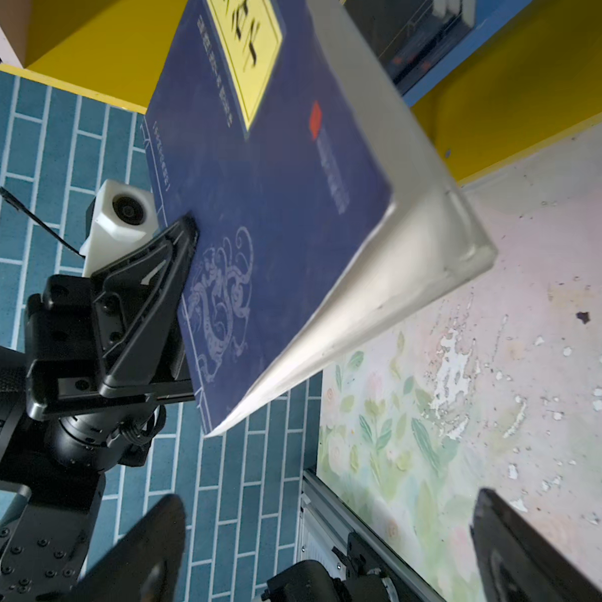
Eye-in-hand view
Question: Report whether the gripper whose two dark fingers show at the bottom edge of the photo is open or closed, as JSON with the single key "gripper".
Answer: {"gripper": "open"}

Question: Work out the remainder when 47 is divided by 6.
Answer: The remainder is 5.

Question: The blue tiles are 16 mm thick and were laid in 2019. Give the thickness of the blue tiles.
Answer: The blue tiles are 16 mm thick.

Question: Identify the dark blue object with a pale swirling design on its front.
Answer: It is a book.

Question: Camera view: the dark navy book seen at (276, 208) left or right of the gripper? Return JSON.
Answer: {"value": "left"}

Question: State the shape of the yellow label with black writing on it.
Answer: The yellow label is rectangular.

